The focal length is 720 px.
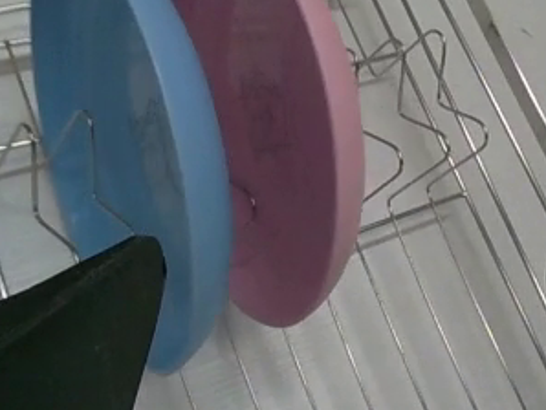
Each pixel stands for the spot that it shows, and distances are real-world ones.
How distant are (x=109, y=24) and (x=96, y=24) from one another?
0.042 ft

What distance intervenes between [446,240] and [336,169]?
0.764 ft

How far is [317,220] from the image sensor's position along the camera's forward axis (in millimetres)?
292

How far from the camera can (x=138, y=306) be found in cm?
14.3

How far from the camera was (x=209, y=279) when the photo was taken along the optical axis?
0.869 feet

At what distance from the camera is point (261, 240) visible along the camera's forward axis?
354 millimetres

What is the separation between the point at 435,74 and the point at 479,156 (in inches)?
2.74

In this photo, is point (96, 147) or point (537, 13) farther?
point (537, 13)

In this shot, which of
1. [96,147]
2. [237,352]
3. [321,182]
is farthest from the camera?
[237,352]

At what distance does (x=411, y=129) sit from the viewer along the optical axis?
1.636ft

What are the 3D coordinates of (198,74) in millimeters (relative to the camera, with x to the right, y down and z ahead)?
(-25, -46, 258)

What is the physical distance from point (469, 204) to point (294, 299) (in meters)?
0.215

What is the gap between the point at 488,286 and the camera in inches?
18.55

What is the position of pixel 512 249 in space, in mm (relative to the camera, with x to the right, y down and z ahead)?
(166, 31, 484)

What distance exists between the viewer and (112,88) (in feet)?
1.143

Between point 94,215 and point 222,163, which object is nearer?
point 222,163

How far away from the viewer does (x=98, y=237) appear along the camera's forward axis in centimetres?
39.6

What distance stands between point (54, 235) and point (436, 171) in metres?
0.248

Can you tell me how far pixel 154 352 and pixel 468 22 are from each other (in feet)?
1.189

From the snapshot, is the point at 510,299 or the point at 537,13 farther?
the point at 537,13

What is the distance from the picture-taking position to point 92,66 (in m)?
0.355

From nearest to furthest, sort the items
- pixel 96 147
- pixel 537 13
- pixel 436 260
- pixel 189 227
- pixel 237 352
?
pixel 189 227 → pixel 96 147 → pixel 237 352 → pixel 436 260 → pixel 537 13

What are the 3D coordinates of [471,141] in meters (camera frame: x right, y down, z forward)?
(0.144, -0.046, 0.505)
